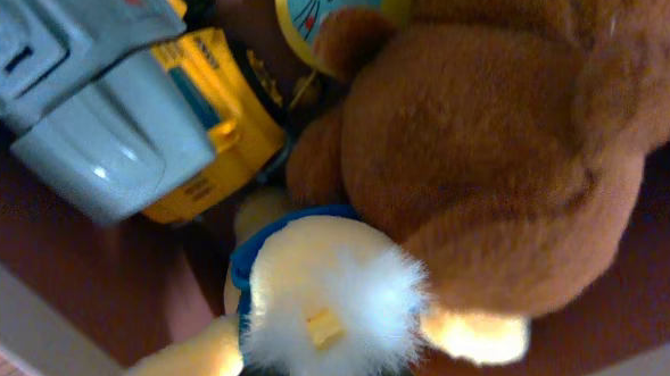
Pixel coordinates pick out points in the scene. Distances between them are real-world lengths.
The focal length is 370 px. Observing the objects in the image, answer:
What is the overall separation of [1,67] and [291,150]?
7.3cm

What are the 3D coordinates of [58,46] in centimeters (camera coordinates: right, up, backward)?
(-5.5, 2.8, -7.2)

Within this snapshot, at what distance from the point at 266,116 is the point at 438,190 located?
0.059m

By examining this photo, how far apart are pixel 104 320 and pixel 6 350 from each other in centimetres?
2.2

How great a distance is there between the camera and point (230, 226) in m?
0.158

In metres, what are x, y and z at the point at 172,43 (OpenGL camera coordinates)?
(-0.039, 0.035, -0.089)

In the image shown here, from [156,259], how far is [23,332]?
4.7 centimetres

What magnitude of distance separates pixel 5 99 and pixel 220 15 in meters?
0.073

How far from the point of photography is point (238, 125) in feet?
0.340

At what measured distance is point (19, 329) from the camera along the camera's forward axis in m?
0.077

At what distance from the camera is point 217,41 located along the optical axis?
0.106 metres

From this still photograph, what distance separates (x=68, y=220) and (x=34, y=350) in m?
0.035

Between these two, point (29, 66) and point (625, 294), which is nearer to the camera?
point (29, 66)

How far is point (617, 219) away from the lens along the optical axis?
0.077 metres

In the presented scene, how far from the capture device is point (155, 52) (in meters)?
0.081

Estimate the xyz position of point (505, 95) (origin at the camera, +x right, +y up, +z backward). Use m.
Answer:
(0.036, 0.019, -0.078)

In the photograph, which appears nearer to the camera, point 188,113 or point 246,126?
point 188,113

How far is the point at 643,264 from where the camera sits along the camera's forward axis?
123 millimetres

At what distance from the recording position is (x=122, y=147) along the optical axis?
8.1cm

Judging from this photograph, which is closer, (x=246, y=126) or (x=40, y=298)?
(x=40, y=298)

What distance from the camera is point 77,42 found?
0.241 feet
